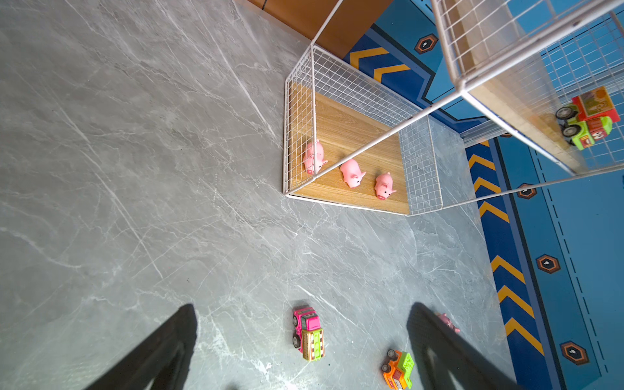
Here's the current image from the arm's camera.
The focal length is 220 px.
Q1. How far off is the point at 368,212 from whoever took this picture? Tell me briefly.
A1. Estimated at 42.0cm.

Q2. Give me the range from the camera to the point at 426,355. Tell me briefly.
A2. Somewhere near 8.2cm.

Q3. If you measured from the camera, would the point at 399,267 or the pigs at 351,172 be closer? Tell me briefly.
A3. The nearer one is the pigs at 351,172.

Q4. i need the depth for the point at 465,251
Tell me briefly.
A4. Looks like 58.8cm.

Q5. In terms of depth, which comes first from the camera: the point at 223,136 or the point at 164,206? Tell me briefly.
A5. It looks like the point at 164,206 is nearer.

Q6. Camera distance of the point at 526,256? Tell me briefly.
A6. Approximately 63.6cm.

